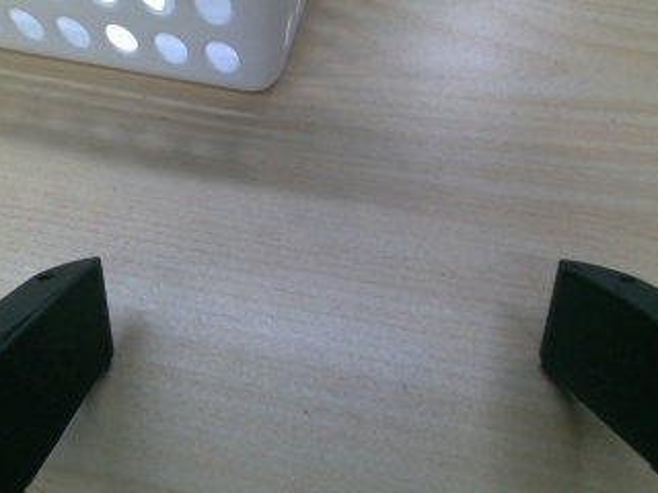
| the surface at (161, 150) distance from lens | 0.146 metres |
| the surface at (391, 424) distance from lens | 0.119 metres |
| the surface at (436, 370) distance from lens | 0.126 metres |
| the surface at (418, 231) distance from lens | 0.142 metres |
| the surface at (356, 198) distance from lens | 0.145 metres |
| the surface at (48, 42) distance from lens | 0.146 metres |
